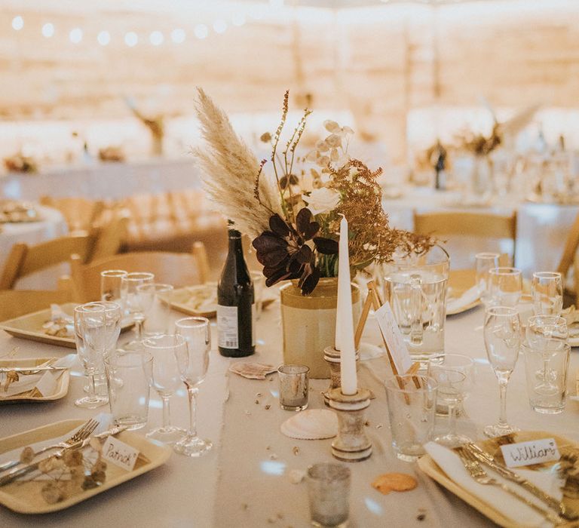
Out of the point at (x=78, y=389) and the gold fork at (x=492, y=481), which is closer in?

The gold fork at (x=492, y=481).

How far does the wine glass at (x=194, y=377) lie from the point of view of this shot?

Around 5.0 feet.

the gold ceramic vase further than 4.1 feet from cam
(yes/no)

Yes.

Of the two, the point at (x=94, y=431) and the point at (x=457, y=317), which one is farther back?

The point at (x=457, y=317).

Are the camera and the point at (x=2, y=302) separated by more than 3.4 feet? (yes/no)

Yes.

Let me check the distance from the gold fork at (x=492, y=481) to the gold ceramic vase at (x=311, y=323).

Around 1.6 feet.

